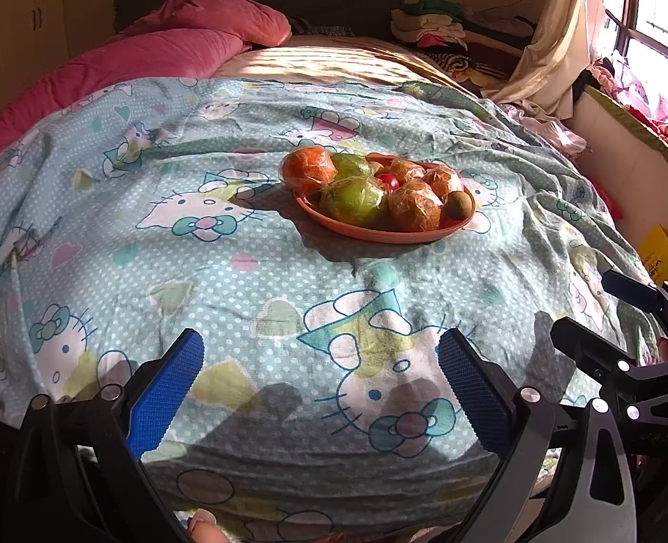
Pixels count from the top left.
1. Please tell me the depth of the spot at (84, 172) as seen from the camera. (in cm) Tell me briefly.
About 21.0 cm from the camera.
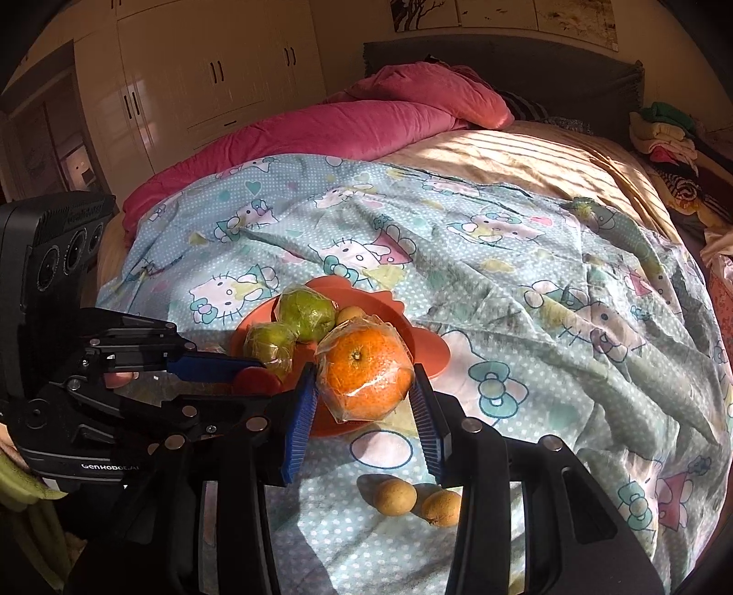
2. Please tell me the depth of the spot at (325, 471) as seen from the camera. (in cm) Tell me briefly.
About 15.2 cm from the camera.
